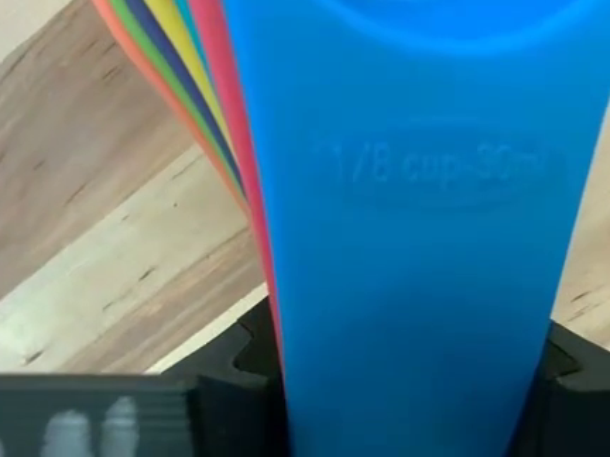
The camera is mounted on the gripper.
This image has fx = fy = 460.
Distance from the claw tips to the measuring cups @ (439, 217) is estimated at 6.2 centimeters.
